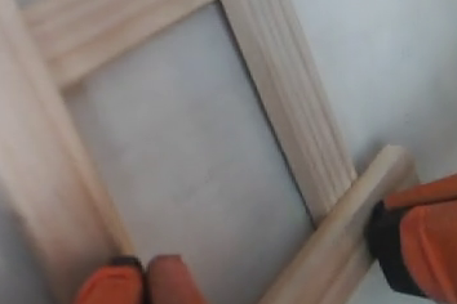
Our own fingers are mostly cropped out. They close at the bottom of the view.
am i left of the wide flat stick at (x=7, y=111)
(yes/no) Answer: No
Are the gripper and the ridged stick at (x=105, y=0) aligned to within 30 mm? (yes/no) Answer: No
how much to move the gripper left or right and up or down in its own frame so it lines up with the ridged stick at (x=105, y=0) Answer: Left 9 mm and up 52 mm
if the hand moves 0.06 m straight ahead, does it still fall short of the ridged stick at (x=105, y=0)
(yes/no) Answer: No
